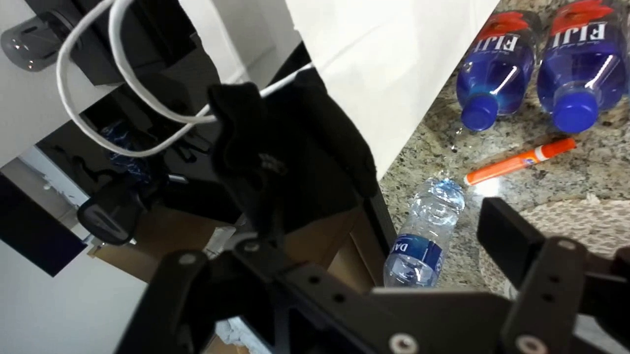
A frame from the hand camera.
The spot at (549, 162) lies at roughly 0.407 metres from the camera.
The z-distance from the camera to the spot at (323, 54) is 0.180 metres.
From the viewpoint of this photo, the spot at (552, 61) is 0.326 metres away.
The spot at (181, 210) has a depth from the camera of 3.656 metres.
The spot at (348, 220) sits 2.170 metres from the camera.
